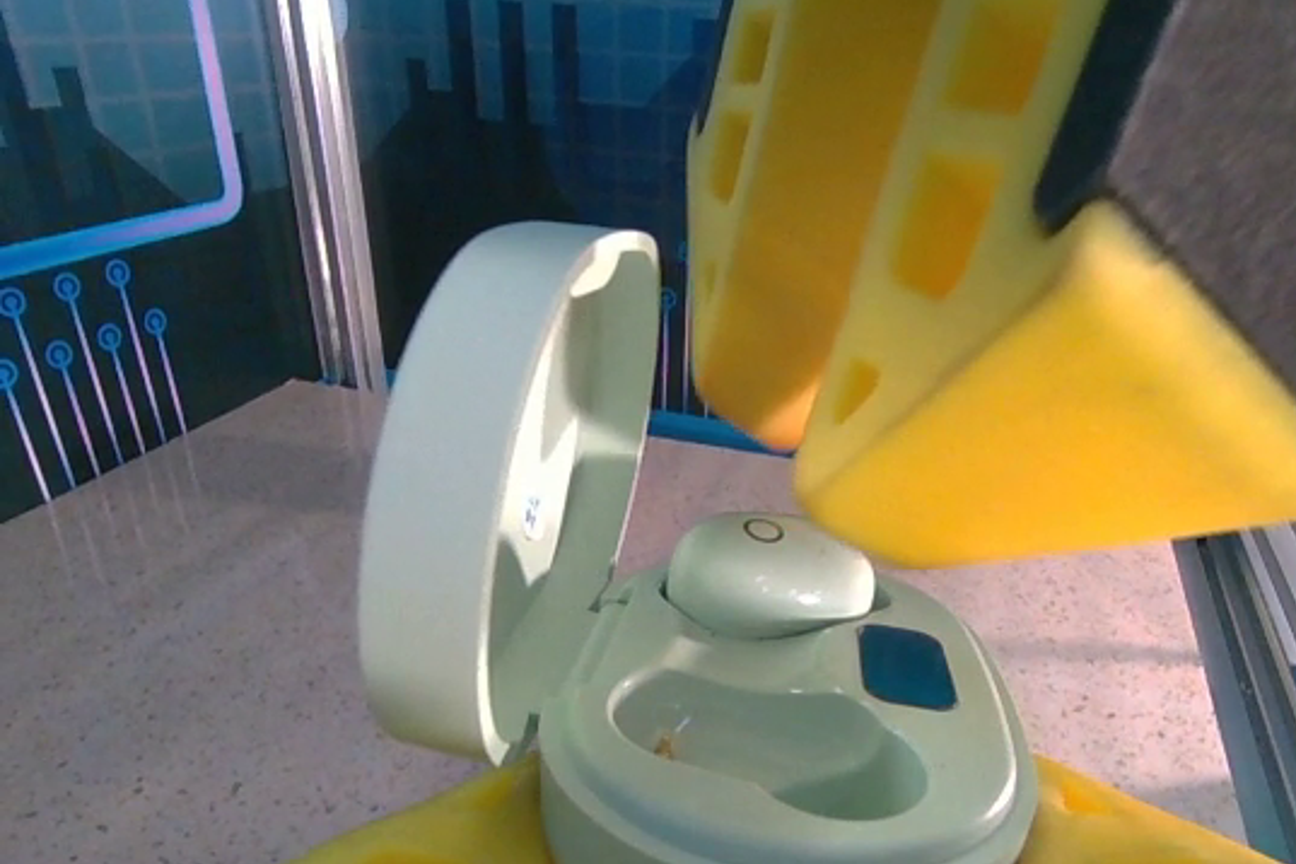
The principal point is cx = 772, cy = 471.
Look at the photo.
in camera coordinates (x right, y down, z forward), what is the position of the earbud? use centimeters.
[-0.2, 1.0, 9.1]

Express the location of the lid relative to the camera as a 3D vector in centimeters, with the axes being x right, y down, z forward.
[-2.3, 1.3, 7.0]

